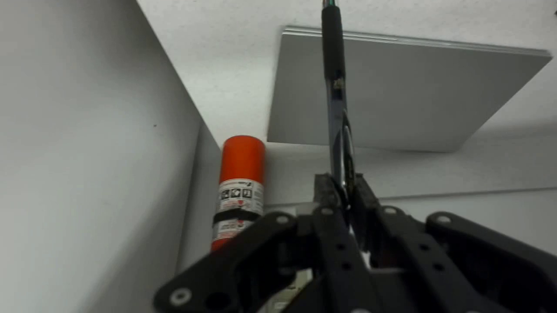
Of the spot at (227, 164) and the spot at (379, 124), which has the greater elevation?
The spot at (227, 164) is higher.
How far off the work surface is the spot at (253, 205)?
Its height is 124 mm.
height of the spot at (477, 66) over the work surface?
Its height is 0 mm.
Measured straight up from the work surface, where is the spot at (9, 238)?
It's 244 mm up.
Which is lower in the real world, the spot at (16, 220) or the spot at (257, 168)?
The spot at (257, 168) is lower.
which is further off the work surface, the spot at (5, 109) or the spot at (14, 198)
The spot at (14, 198) is higher.
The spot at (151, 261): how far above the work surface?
It's 204 mm up.
